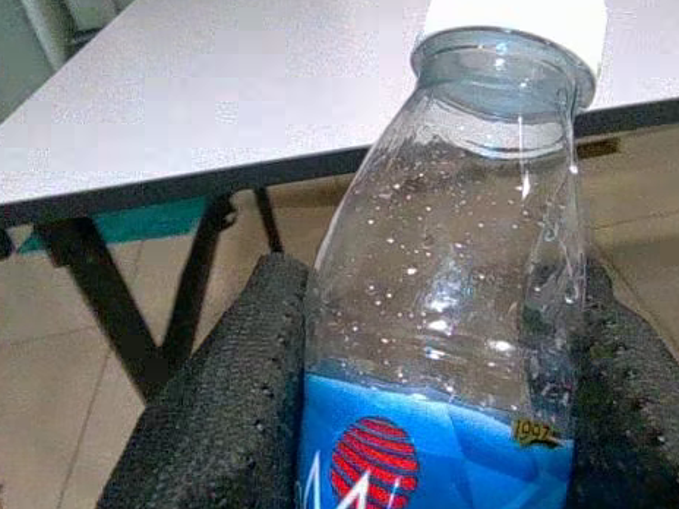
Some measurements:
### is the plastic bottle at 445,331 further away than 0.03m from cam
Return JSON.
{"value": true}

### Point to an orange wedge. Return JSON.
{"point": null}

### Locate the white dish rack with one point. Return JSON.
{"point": null}

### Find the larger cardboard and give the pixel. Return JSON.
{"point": null}

